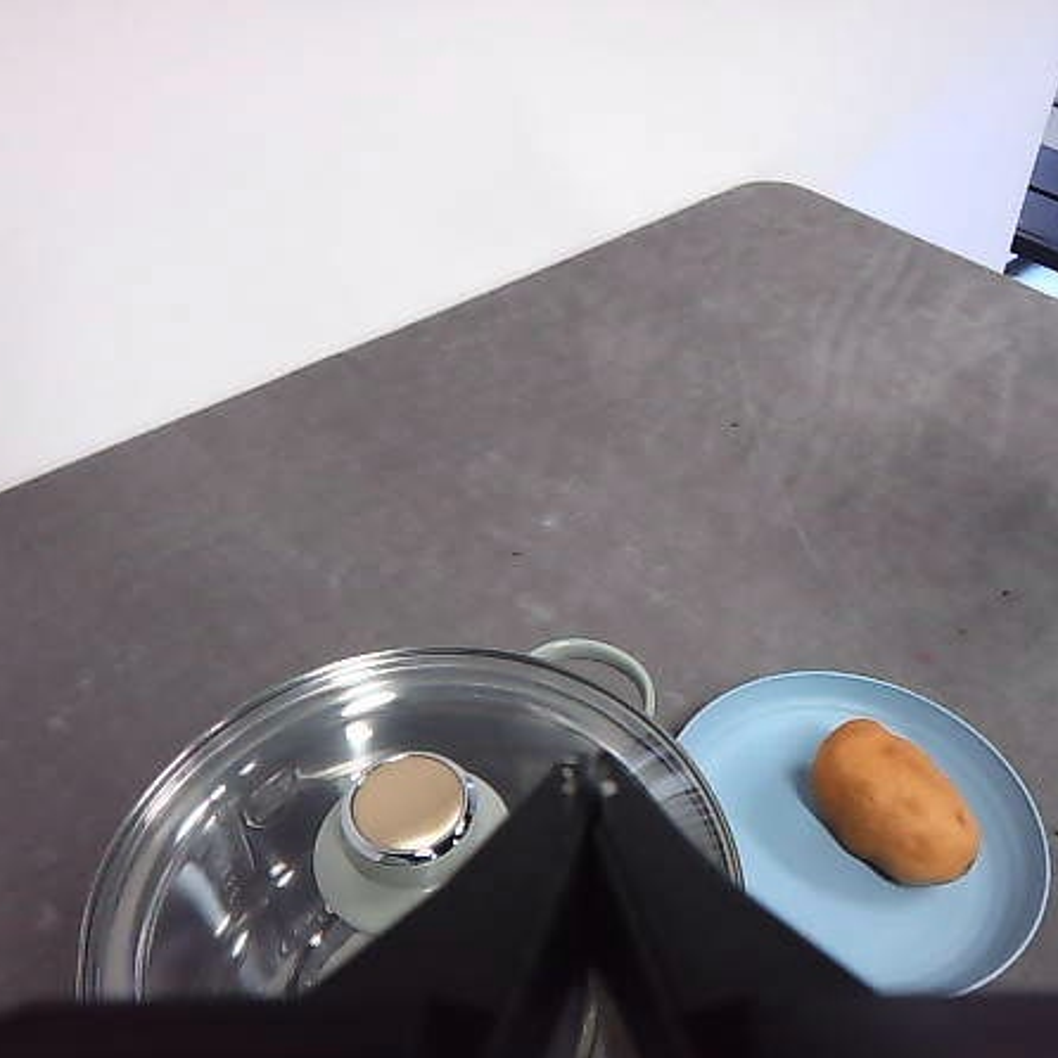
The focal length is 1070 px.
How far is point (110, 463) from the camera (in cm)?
80.4
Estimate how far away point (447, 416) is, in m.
0.86
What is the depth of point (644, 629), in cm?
69.2
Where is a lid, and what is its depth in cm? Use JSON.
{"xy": [207, 831], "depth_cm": 42.4}
